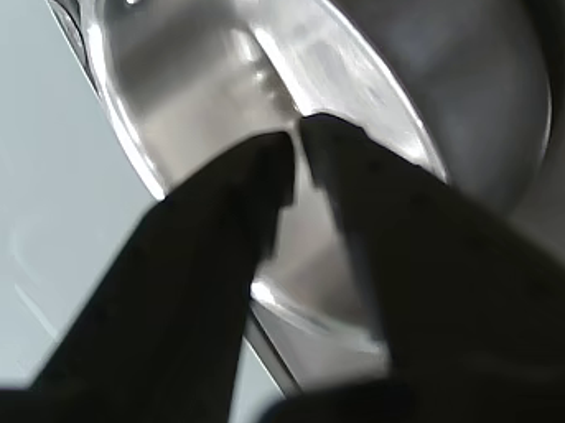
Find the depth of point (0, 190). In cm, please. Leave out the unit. 52.4
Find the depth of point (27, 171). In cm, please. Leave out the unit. 53.4
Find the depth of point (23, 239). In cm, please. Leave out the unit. 53.6
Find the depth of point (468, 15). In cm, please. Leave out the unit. 23.0
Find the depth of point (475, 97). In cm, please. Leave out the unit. 22.8
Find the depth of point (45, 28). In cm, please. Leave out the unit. 52.8
